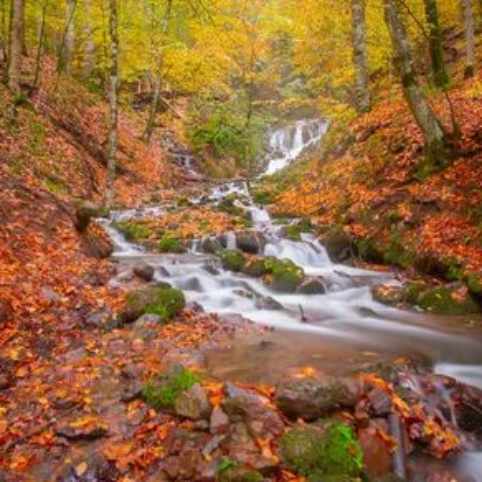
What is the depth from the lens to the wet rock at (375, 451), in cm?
352.1
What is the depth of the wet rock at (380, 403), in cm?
392.0
